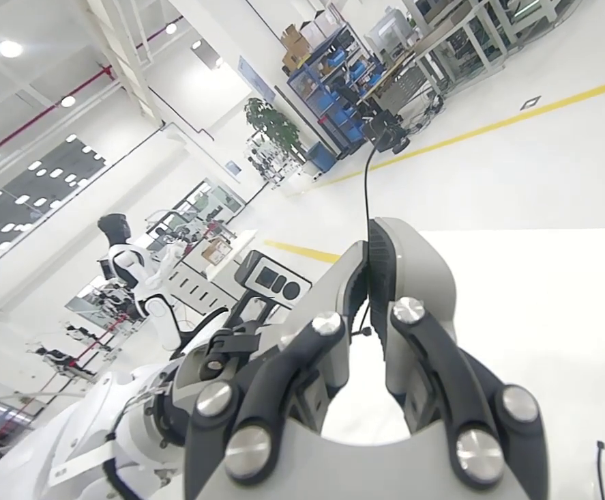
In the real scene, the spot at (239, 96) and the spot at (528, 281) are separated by 7.31 m, point to point.
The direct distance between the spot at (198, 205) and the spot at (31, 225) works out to 2.50 m.
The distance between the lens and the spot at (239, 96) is 6.69 m.
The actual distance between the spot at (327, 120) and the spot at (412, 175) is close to 2.50 m.
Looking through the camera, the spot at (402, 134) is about 3.51 m away.
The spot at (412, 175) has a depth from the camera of 2.70 m.
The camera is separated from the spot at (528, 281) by 0.35 m.
